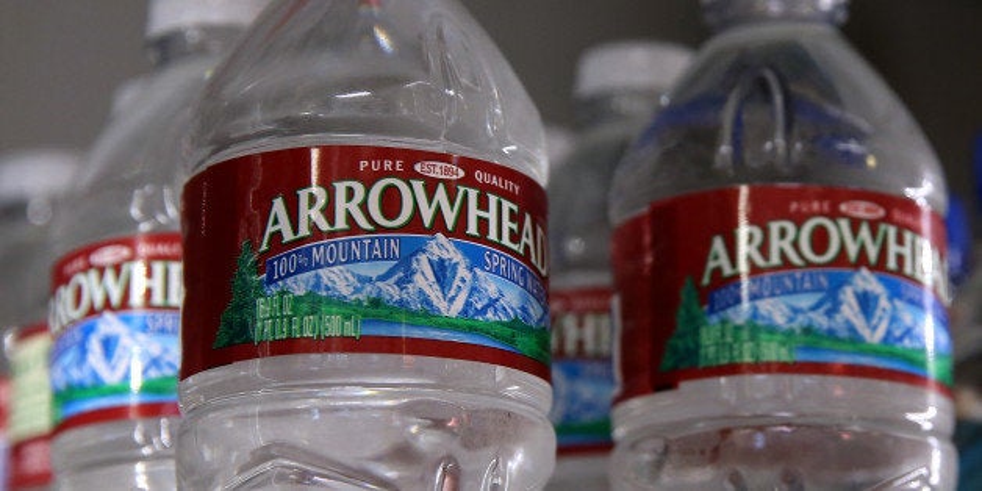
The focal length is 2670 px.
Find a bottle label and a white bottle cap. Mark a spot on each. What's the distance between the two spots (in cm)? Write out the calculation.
Bottle label: at (366, 258), depth ≈ 46.8 cm
White bottle cap: at (630, 66), depth ≈ 67.5 cm
Difference across the image ≈ 7.4 cm
Depth difference = 67.5 − 46.8 = 20.7 cm
Straight-line distance = √(difference across the image² + depth difference²) = √(7.4² + 20.7²) = 22.0 cm
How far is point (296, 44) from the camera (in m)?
0.535
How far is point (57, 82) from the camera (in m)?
0.796
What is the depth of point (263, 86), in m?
0.524
